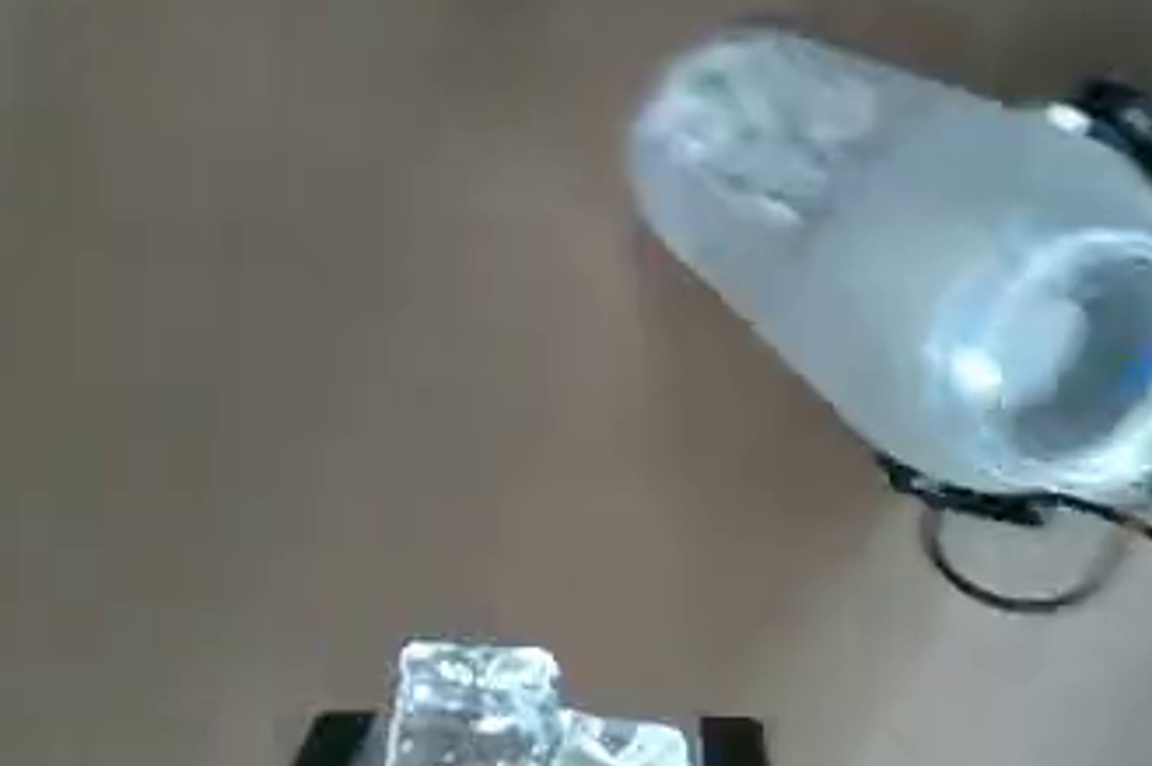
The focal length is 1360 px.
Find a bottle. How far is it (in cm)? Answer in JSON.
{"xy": [954, 264], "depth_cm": 30.1}
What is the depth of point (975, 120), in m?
0.334
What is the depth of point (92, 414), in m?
0.468
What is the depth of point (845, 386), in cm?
32.9
